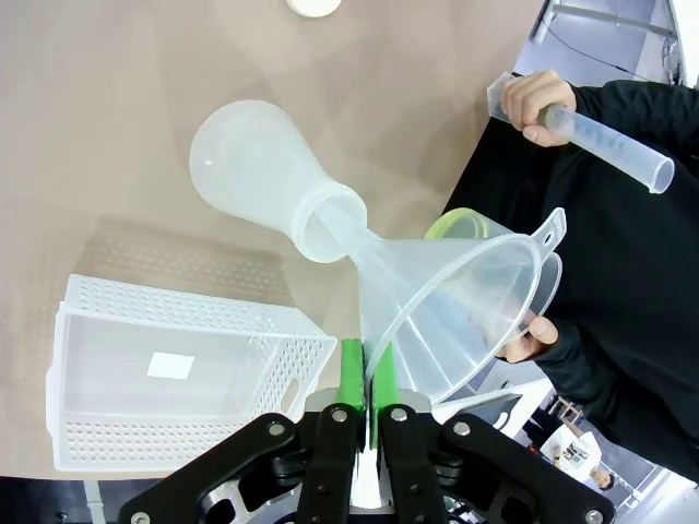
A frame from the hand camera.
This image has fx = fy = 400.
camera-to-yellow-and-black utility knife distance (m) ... Not in view
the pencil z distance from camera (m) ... Not in view
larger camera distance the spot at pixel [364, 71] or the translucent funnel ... spot at pixel [364, 71]
